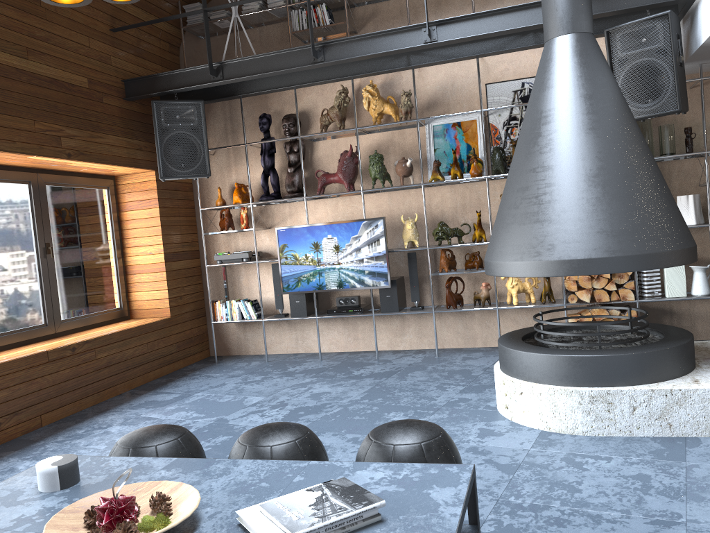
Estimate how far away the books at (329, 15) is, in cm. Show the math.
Edge pixels: (325, 3), (333, 24)
Real size ≈ 21.0 cm
Size in the image = √((333 - 325)² + (24 - 3)²) = 22 px
Focal length ≈ 610 px
Distance = focal length · real size / size in the image = 610 · 21.0 / 22 = 582.3 cm
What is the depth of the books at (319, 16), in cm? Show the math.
Edge pixels: (319, 4), (321, 26)
Real size ≈ 21.1 cm
Size in the image = √((321 - 319)² + (26 - 4)²) = 22 px
Distance = focal length · real size / size in the image = 610 · 21.1 / 22 = 585.0 cm
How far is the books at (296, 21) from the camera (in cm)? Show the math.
Edge pixels: (294, 9), (297, 31)
Real size ≈ 20.6 cm
Size in the image = √((297 - 294)² + (31 - 9)²) = 22 px
Distance = focal length · real size / size in the image = 610 · 20.6 / 22 = 571.2 cm
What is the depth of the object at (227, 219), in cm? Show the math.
Edge pixels: (226, 208), (226, 230)
Real size ≈ 22.9 cm
Size in the image = 230 - 208 = 22 px
Distance = focal length · real size / size in the image = 610 · 22.9 / 22 = 635.0 cm
